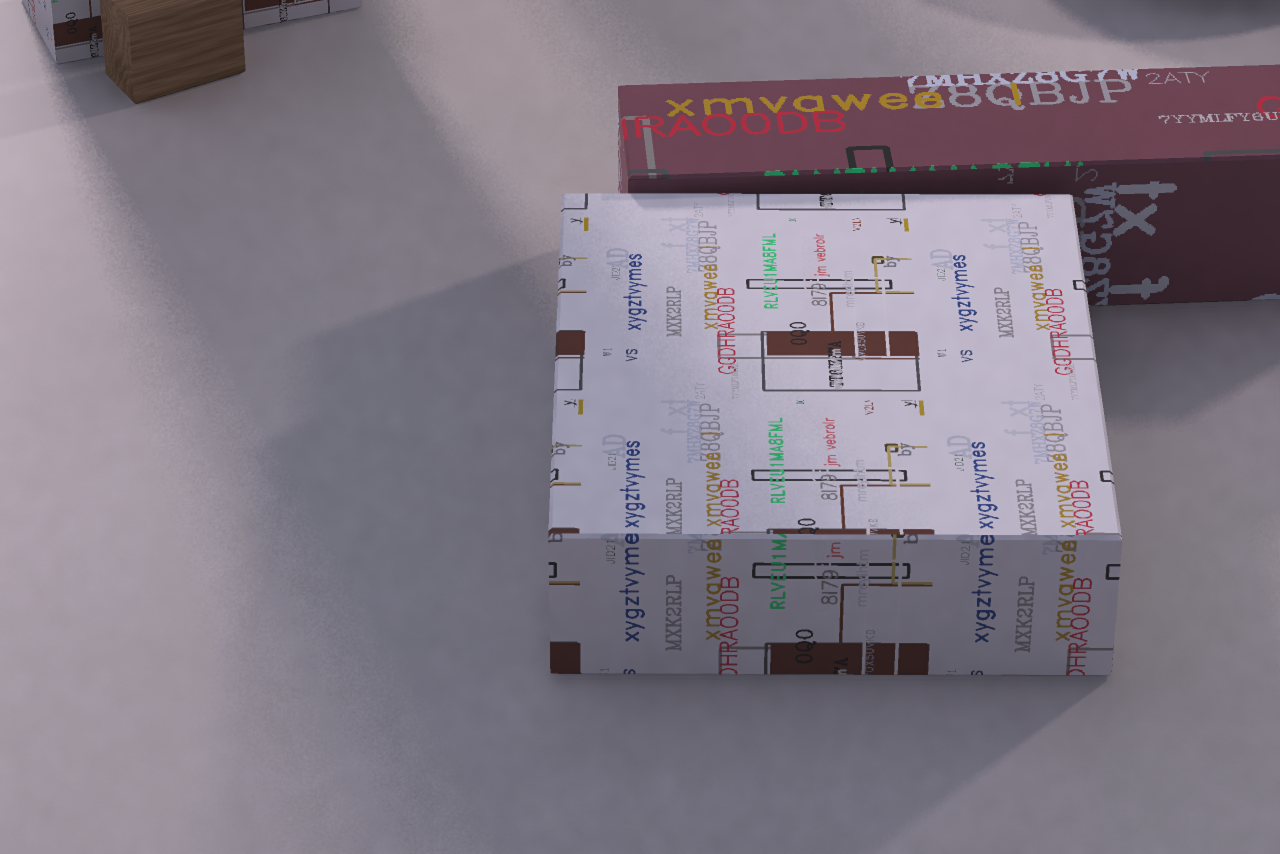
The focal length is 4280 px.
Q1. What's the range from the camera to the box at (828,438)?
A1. 971 mm

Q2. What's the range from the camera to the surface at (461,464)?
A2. 1030 mm

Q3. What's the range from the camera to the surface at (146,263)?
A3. 1103 mm

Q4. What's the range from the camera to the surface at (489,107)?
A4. 1167 mm

